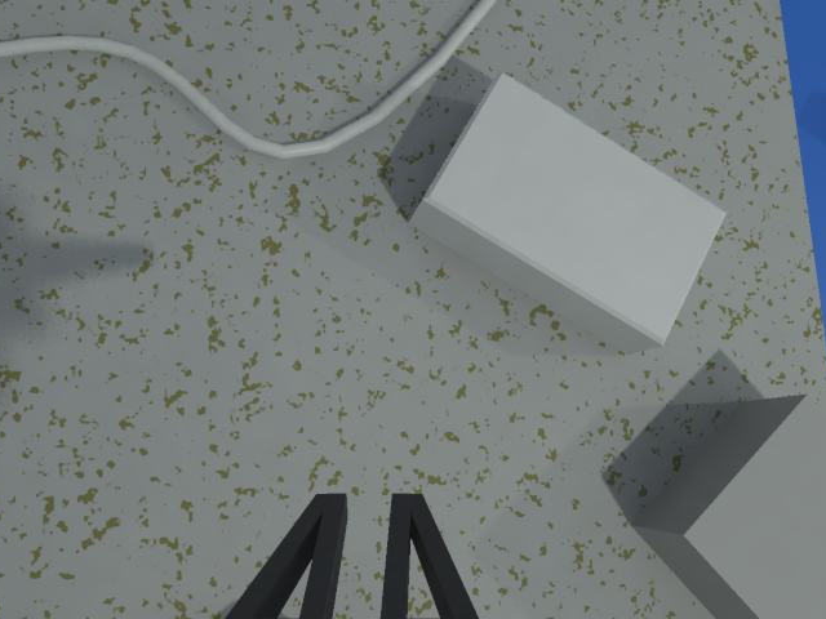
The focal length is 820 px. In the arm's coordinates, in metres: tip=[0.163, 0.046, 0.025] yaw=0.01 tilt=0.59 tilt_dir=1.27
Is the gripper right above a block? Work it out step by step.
Block: pixel (569, 217)
Going straight down, the gripper lands at: (320, 481)
Offset right in the picture ≈ 0.066 m
Offset up in the picture ≈ 0.072 m
Picture right, in the arm's axes = (cos(yaw), sin(yaw)) = (cos(0.01), sin(0.01)) = (1.000, 0.010)
Picture up, in the arm's axes = (-sin(yaw), cos(yaw)) = (-0.010, 1.000)
Move = offset right × picture right + offset up × picture up = 0.066 × (1.000, 0.010) + 0.072 × (-0.010, 1.000) = (0.065, 0.073) m
Goal = tip + move = (0.163, 0.046) + (0.065, 0.073) = (0.228, 0.119) m
Length of the move = √(0.065² + 0.073²) = 0.098 m
Lined up (within 0.02 m)? 0.098 ≥ 0.02, so no
